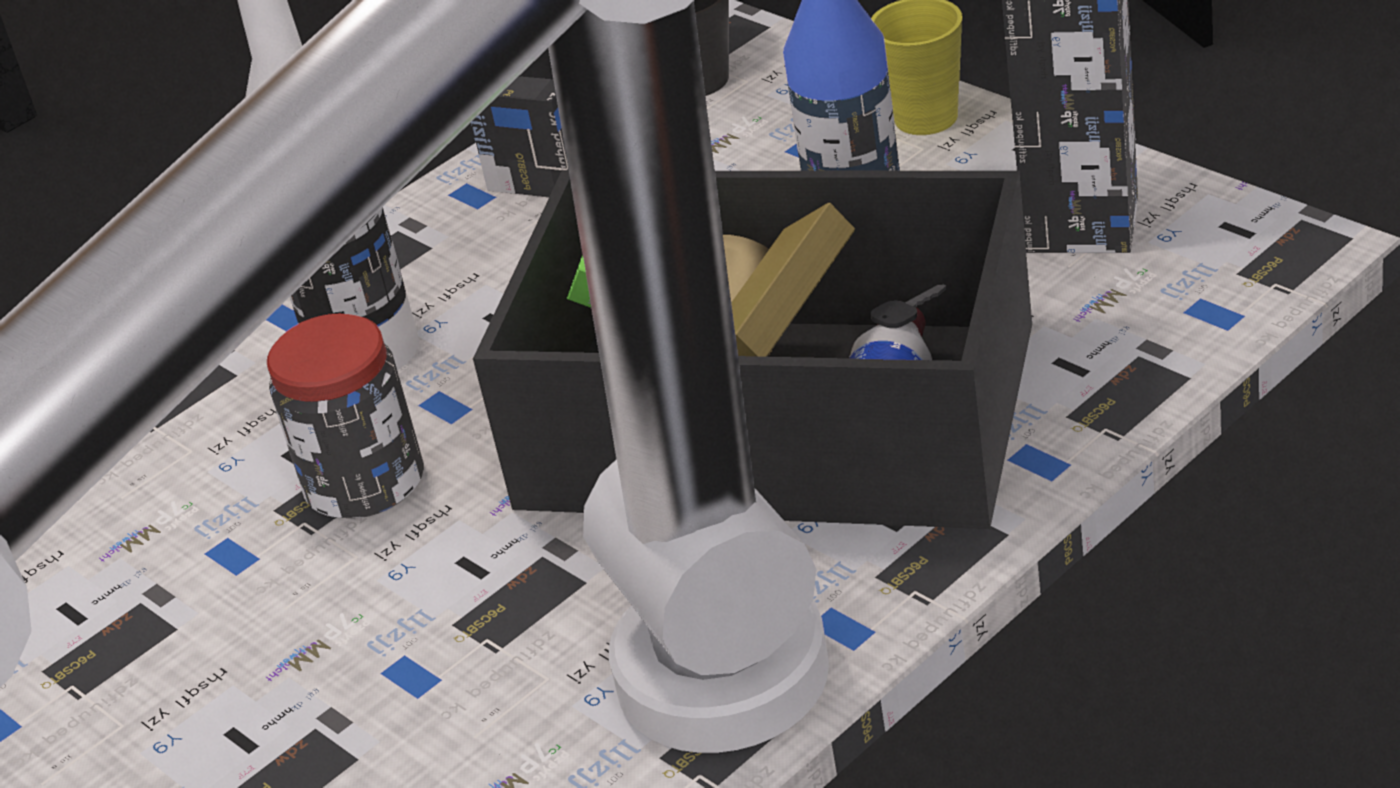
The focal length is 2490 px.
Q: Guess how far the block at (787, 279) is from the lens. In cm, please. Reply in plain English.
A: Seen from the camera, the block at (787, 279) lies at a depth of 151cm.
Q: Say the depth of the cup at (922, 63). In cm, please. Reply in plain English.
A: Along the camera's viewing axis, the cup at (922, 63) is 177cm out.
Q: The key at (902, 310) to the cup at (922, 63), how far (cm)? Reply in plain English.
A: The straight-line distance between the key at (902, 310) and the cup at (922, 63) is 28cm.
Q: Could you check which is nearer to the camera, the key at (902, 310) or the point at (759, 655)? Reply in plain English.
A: Of the two, the key at (902, 310) and the point at (759, 655), the one nearest the camera is the point at (759, 655).
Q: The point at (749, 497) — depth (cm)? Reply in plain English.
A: The point at (749, 497) sits 131cm from the camera.
